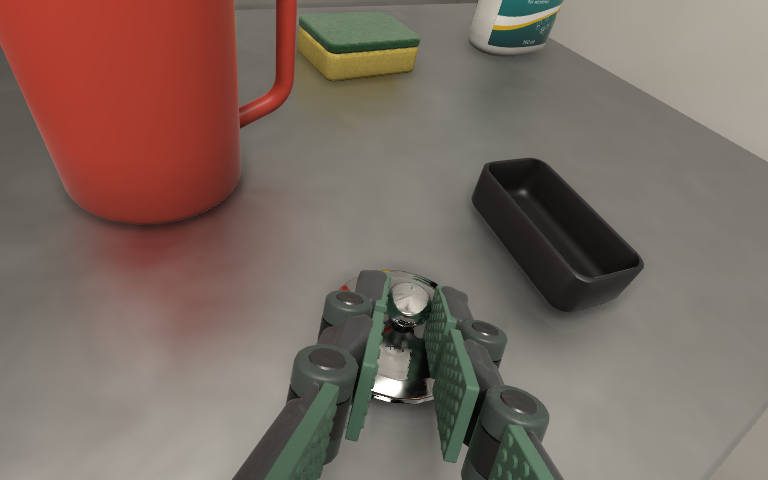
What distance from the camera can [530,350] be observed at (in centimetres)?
21.7

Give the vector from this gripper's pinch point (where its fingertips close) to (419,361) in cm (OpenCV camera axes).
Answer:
(0.6, 1.8, 1.6)

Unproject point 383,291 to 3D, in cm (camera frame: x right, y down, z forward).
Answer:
(0.0, 1.9, 16.3)

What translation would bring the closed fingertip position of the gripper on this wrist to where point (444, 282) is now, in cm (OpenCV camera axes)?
(2.4, -1.0, 7.1)

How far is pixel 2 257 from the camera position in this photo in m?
0.201

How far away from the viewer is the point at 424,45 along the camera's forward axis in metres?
0.471

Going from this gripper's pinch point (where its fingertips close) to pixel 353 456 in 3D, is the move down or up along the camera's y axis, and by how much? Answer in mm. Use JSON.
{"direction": "down", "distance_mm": 50}

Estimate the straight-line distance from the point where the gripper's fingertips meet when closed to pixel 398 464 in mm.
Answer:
53

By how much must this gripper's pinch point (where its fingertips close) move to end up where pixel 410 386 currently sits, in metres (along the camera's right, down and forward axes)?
(0.001, 0.026, 0.009)

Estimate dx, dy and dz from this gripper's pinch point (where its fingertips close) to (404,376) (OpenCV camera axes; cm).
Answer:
(-0.1, 2.2, 1.0)

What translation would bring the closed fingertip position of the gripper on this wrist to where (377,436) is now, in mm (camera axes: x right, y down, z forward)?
(-12, 45, 7)

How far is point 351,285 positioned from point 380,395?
0.054 metres

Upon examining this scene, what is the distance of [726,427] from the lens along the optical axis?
0.675ft

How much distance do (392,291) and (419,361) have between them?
3.1cm

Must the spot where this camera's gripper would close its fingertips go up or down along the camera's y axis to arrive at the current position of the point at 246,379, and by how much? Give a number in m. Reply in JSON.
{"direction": "down", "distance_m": 0.025}

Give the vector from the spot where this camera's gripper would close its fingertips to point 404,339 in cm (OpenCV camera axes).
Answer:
(0.0, 1.0, 2.1)

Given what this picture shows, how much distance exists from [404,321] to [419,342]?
1.7 centimetres

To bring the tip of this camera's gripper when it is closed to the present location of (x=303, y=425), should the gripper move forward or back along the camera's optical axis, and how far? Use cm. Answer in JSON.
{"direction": "back", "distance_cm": 8.1}

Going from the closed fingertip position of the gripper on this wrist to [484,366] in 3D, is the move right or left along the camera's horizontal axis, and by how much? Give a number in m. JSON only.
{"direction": "right", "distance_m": 0.020}

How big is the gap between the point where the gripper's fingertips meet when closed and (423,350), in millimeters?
25
